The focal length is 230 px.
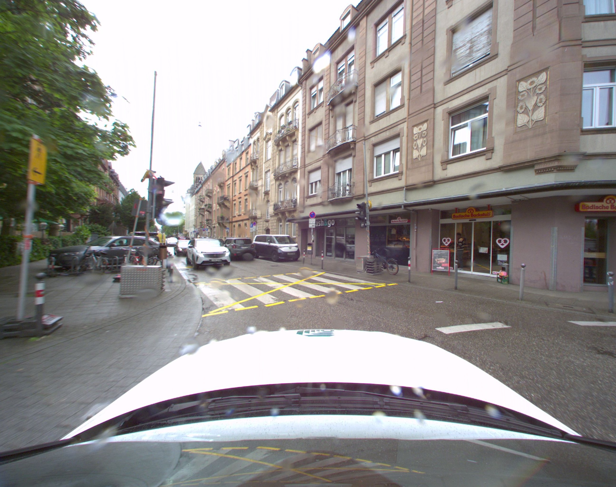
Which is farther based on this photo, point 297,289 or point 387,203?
point 387,203

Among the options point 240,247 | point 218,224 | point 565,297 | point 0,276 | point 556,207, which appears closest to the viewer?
point 565,297

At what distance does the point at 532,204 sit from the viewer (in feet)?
25.5

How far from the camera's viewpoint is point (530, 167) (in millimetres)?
7902

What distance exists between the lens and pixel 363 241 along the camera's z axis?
1405 cm

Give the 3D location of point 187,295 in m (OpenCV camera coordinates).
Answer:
(-3.48, 1.47, 6.44)

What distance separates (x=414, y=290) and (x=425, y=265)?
4218 mm

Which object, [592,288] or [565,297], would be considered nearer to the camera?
[565,297]

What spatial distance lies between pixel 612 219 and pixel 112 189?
2041cm

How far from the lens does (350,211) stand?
43.6ft

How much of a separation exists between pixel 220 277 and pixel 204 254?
9.70 feet

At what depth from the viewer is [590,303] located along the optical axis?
19.7 ft

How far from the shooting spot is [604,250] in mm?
7423

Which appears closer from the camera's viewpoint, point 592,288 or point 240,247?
point 592,288

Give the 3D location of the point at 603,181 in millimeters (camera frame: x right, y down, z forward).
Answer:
(7688, -1580, 6087)

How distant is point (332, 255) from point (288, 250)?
3323 millimetres

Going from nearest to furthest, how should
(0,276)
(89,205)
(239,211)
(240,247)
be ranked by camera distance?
(0,276) < (89,205) < (240,247) < (239,211)

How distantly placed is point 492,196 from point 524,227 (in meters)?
1.56

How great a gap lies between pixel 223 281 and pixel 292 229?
13.9 m

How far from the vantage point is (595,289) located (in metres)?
7.48

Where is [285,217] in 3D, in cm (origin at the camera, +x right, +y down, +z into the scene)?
(-269, -238, 2302)

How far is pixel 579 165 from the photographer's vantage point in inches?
288

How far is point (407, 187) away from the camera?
1157cm
